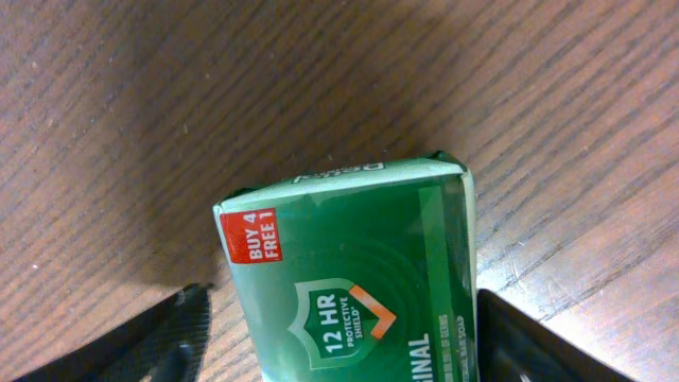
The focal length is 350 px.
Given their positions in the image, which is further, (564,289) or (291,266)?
(564,289)

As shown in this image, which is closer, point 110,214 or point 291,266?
point 291,266

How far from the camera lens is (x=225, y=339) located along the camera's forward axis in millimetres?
109

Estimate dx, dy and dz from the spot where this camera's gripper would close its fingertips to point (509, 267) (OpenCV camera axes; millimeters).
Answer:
(51, -12, 5)

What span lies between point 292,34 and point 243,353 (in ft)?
0.318

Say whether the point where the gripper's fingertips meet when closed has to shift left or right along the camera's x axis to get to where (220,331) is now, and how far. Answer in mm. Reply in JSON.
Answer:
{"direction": "left", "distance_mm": 37}

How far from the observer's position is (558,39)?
8.5cm

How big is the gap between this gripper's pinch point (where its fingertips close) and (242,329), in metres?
0.034

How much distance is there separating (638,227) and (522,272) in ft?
0.109

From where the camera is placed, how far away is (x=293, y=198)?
2.70 inches

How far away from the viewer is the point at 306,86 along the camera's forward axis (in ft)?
0.296

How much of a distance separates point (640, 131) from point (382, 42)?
0.234 ft

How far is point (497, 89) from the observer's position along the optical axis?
0.290 feet

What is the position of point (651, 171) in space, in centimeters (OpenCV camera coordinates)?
(8.5, -0.5, 9.2)

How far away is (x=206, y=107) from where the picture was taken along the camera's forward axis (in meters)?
0.093

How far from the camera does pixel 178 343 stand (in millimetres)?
77

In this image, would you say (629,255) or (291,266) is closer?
(291,266)

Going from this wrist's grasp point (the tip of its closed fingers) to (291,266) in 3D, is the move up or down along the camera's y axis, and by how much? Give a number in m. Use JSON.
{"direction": "up", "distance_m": 0.019}

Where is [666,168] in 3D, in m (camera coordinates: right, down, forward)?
(0.088, -0.006, 0.091)

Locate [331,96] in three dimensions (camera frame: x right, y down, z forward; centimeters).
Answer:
(-0.1, -2.5, 9.0)

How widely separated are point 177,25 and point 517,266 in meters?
0.114

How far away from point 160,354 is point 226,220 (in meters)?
0.031

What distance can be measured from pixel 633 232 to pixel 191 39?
0.132m

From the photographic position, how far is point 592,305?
0.332ft

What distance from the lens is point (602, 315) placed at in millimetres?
102
